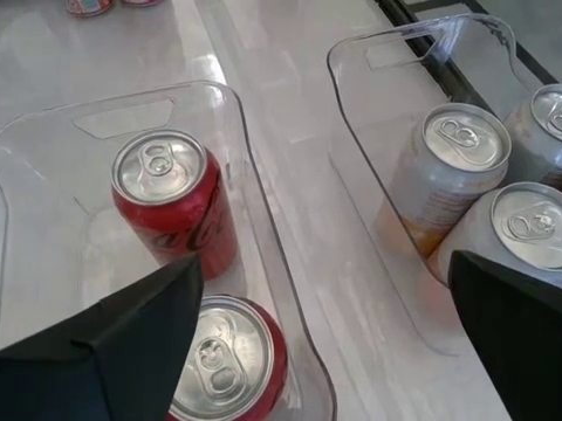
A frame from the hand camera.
How far the fingers are from the red soda can located at (233, 374)?
=> 0.092 m
